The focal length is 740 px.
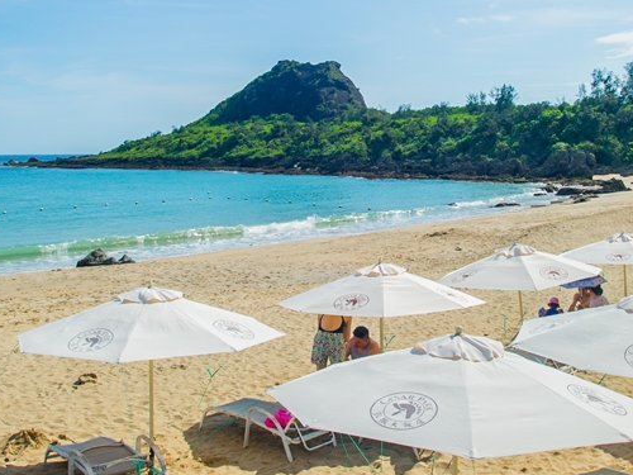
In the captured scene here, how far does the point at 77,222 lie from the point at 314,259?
69.4ft

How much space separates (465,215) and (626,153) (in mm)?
39115

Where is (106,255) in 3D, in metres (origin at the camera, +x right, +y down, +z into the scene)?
(-7.31, 0.48, 26.77)

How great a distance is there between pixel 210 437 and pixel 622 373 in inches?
191

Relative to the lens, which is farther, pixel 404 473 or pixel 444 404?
pixel 404 473

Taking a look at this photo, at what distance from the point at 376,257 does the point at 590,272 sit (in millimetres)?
14674

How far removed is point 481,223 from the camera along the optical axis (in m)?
33.9

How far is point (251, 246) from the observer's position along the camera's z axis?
30.5m

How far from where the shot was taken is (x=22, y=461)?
824 centimetres

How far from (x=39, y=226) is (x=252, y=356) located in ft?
102

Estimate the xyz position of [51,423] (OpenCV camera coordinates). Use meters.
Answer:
(-3.15, 2.15, 9.46)

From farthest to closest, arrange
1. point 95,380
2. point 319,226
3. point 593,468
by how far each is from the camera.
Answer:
point 319,226 → point 95,380 → point 593,468

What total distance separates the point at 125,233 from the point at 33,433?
29.1 m

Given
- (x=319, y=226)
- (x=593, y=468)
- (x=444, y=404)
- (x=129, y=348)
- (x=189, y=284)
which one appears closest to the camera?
(x=444, y=404)

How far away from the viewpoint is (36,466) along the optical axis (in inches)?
319

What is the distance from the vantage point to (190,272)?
2274 cm

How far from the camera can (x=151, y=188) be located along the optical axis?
71.7 meters

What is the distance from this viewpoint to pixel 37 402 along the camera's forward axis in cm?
1025

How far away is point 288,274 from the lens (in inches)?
857

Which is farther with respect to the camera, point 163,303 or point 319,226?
point 319,226

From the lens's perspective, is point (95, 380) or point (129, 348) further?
point (95, 380)

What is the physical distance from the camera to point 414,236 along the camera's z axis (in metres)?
30.2

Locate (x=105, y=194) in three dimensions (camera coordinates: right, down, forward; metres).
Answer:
(-17.77, -3.95, 63.77)
